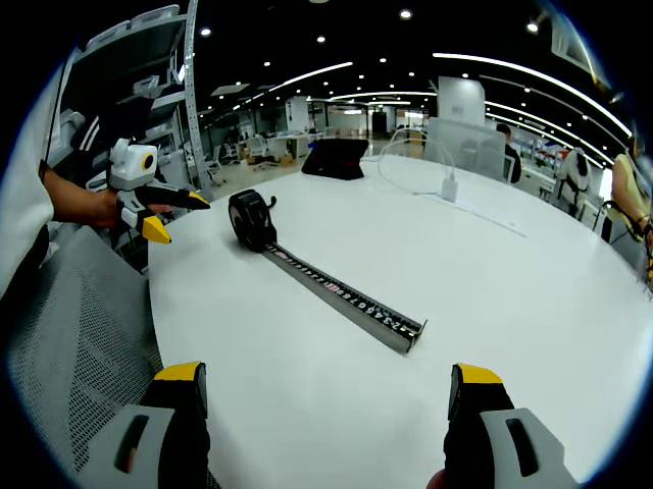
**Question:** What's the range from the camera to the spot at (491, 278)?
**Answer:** 225 mm

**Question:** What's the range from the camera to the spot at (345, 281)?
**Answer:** 244 mm

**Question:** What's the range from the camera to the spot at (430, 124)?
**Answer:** 954 mm

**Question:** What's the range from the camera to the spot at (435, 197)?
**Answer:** 450 mm

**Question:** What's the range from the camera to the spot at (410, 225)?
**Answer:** 341 mm

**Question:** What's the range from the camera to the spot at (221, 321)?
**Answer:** 205 mm

